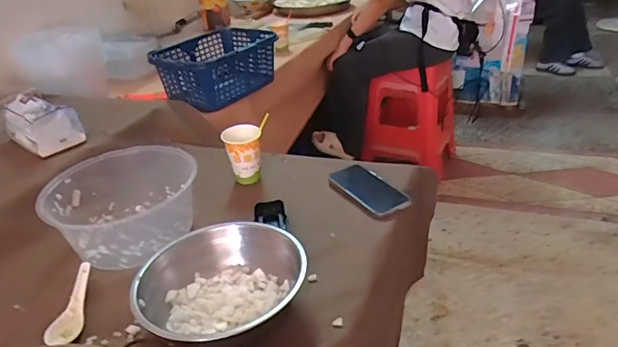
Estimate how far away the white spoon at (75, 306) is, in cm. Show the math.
Opposite edges: (90, 264), (47, 345)
Real size parallel to the image plane ≈ 12.3 cm
Apparent size = √((90 - 47)² + (345 - 264)²) = 92 px
Focal length ≈ 460 px
Depth = focal length · real size / apparent size = 460 · 12.3 / 92 = 61.5 cm
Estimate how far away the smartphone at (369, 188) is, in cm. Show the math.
Opposite edges: (329, 174), (410, 204)
Real size parallel to the image plane ≈ 14.9 cm
Apparent size = √((410 - 329)² + (204 - 174)²) = 86 px
Depth = focal length · real size / apparent size = 460 · 14.9 / 86 = 79.7 cm
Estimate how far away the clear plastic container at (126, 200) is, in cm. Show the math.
Opposite edges: (35, 210), (193, 210)
Real size parallel to the image plane ≈ 25.7 cm
Apparent size = 193 - 35 = 158 px
Depth = focal length · real size / apparent size = 460 · 25.7 / 158 = 74.8 cm
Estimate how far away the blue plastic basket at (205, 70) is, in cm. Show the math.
Opposite edges: (159, 77), (277, 38)
Real size parallel to the image plane ≈ 35.2 cm
Apparent size = √((277 - 159)² + (77 - 38)²) = 124 px
Depth = focal length · real size / apparent size = 460 · 35.2 / 124 = 130.6 cm
